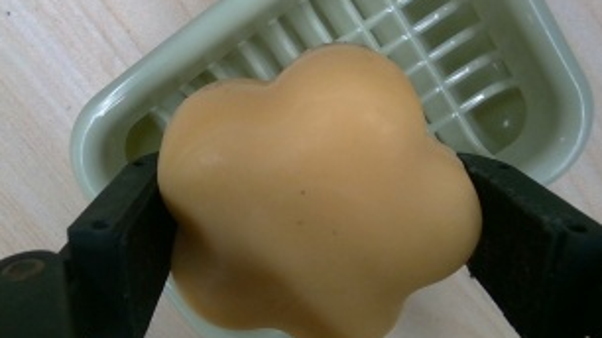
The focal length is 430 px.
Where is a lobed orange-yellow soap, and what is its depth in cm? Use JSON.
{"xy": [319, 195], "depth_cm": 7.2}
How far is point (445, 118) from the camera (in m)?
0.13
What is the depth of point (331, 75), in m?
0.07
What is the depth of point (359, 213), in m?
0.07
